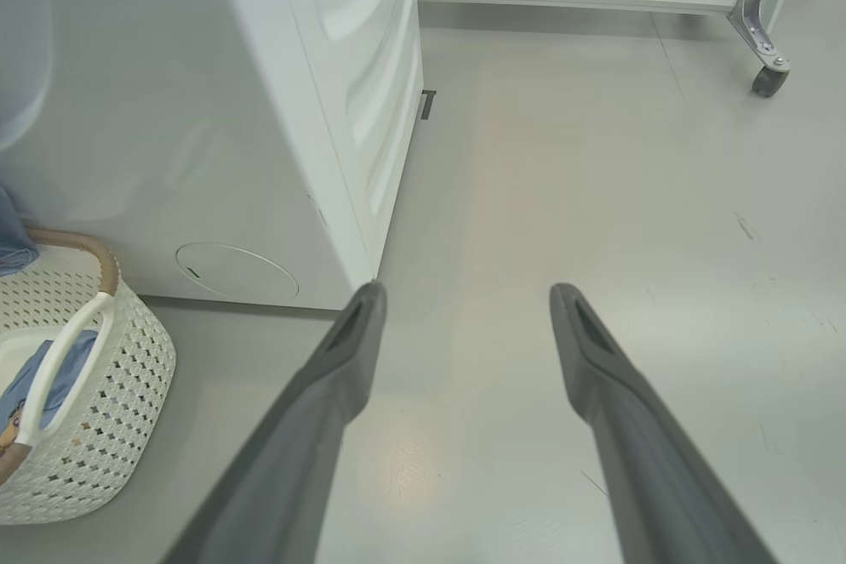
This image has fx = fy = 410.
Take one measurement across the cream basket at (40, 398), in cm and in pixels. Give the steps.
Actual span: about 24.7 cm
Opposite edges: (40, 230), (40, 522)
Span in pixels = 522 - 230 = 292 px
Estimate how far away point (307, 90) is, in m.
0.280
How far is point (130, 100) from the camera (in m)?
0.248
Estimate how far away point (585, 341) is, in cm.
9.7
